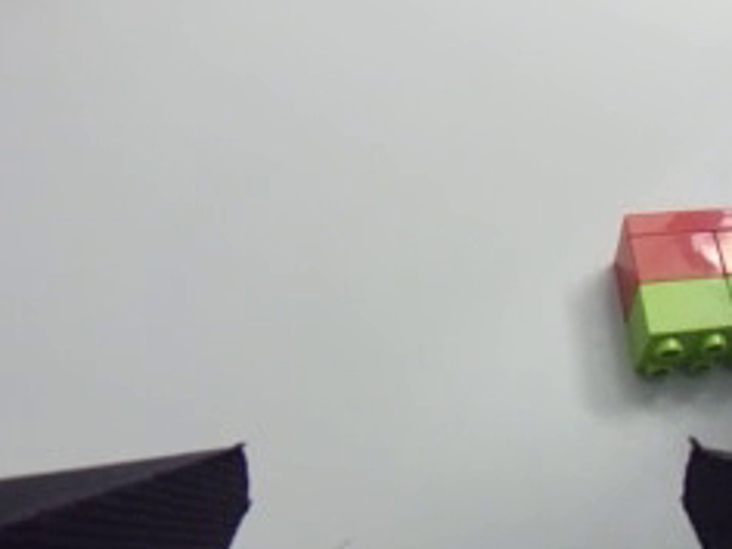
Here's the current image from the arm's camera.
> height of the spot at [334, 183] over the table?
about 0.0 cm
